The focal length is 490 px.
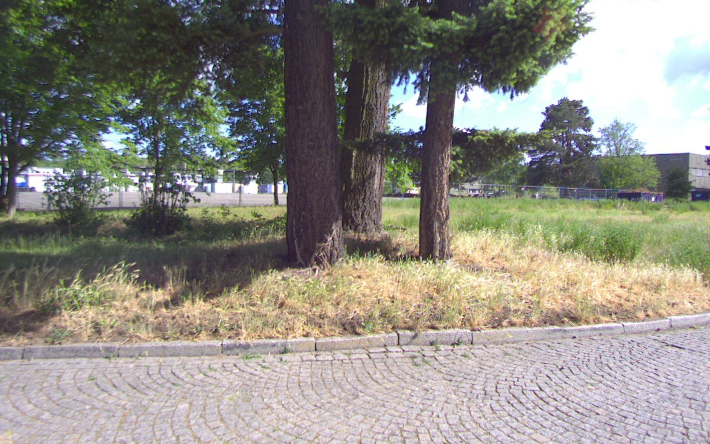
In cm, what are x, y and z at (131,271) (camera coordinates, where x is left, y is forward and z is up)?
(294, 641, -62)

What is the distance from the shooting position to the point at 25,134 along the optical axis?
1635 cm

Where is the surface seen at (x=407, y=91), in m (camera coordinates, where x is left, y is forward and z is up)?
(-0.74, 6.93, 1.77)

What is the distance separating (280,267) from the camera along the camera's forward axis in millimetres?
6585

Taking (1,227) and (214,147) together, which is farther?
(214,147)

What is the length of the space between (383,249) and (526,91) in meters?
3.46

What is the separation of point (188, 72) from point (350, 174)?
185 inches

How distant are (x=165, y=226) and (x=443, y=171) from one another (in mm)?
7735

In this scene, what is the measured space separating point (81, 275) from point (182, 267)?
48.4 inches

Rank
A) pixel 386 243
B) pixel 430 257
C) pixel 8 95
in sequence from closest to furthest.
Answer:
pixel 430 257, pixel 386 243, pixel 8 95

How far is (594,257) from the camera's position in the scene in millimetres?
10548

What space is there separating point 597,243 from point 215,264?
8.02 metres

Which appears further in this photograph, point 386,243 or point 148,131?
point 148,131

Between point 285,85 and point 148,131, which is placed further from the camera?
point 148,131

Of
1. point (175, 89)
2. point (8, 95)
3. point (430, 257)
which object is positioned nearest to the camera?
point (175, 89)

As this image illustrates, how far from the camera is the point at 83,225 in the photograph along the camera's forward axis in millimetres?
13867

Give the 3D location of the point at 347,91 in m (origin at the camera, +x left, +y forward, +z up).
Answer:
(0.14, 9.80, 2.53)

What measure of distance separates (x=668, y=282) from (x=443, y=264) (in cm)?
326

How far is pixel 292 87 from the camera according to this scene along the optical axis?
629 cm

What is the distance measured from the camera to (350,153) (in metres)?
9.74

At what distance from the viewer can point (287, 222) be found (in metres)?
6.76

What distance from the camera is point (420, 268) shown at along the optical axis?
6671 mm

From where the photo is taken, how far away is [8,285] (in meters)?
5.87
